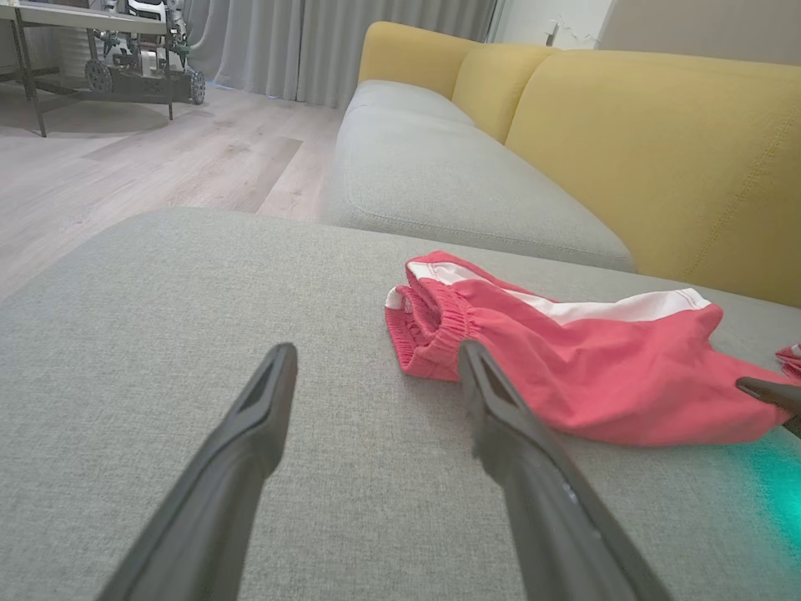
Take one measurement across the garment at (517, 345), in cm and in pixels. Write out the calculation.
Real span ~ 25.8 cm
Edge pixels: (388, 326), (737, 378)
Apparent span = sqrt((737 - 388)**2 + (378 - 326)**2) = 353 px
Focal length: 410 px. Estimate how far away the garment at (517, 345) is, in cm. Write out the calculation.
Distance from the camera = focal length * real span / apparent span = 410 * 25.8 / 353 = 30.0 cm
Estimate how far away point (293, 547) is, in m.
0.18
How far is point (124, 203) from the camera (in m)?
1.27
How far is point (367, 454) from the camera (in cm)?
22.6
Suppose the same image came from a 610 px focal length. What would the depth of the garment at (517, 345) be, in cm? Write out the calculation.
Distance from the camera = focal length * real span / apparent span = 610 * 25.8 / 353 = 44.6 cm
